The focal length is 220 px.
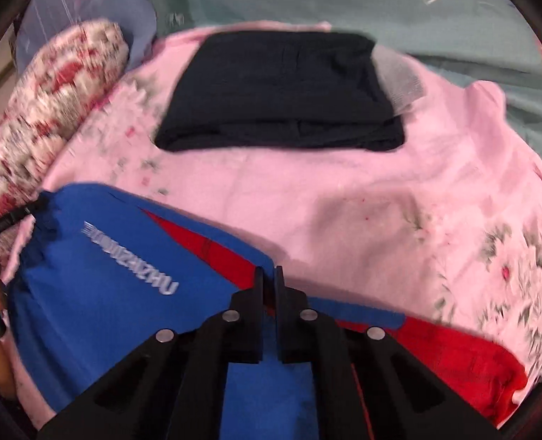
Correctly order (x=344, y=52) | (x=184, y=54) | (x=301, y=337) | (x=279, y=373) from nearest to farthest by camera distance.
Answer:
(x=301, y=337) → (x=279, y=373) → (x=344, y=52) → (x=184, y=54)

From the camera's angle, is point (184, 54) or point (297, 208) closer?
point (297, 208)

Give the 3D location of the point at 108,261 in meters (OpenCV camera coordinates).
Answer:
(-0.133, 0.035, 0.139)

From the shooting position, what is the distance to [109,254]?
0.462ft

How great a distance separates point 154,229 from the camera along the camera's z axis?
0.147 metres

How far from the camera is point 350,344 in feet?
0.225

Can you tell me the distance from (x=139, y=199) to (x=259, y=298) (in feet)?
0.452

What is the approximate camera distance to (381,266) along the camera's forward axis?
138 mm

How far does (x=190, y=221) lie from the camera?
0.146 meters

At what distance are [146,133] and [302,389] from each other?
28.5 centimetres

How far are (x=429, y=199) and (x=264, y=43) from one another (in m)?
0.214

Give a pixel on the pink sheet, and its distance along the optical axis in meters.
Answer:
(343, 186), 0.162 meters

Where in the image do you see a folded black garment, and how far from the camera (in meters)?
[283,91], 0.147 meters

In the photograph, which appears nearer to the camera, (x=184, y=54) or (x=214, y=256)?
(x=214, y=256)

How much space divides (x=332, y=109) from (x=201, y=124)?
10.8 cm

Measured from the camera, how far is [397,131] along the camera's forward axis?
14.8 centimetres

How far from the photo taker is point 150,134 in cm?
20.9

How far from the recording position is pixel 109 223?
0.501ft

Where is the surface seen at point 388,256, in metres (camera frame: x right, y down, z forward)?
(0.085, 0.027, 0.139)

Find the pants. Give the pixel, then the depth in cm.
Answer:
(107,282), 13.2 cm
